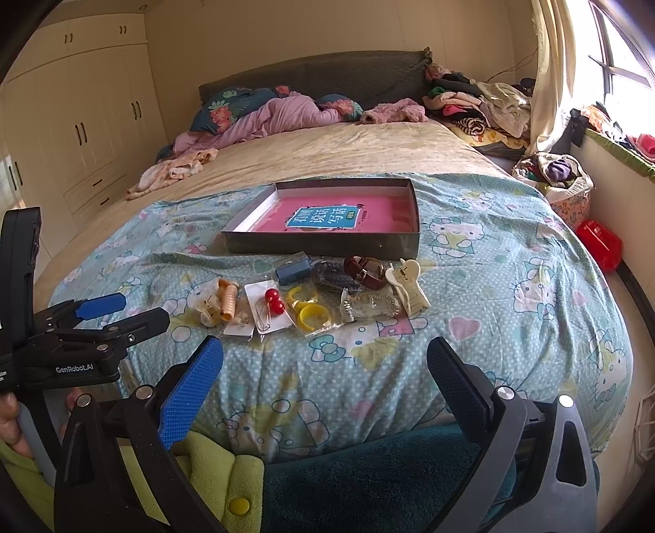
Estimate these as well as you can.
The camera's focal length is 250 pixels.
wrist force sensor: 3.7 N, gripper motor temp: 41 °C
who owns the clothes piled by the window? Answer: Can't tell from a photo.
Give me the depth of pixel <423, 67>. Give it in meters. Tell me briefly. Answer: 1.463 meters or so.
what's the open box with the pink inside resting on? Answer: It's resting on the bed, on top of a light blue patterned sheet.
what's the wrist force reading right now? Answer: The wrist force sensor reads 3.7 N.
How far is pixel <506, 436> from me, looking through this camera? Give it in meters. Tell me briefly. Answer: Somewhere near 0.044 meters.
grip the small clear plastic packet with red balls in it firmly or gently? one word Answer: Gently
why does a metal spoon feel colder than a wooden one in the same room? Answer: Metal conducts heat away from your hand faster than wood does.
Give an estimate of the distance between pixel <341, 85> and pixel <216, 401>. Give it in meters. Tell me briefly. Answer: Around 2.215 meters, point to point.
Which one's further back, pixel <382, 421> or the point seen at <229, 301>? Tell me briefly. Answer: The point seen at <229, 301> is further away.
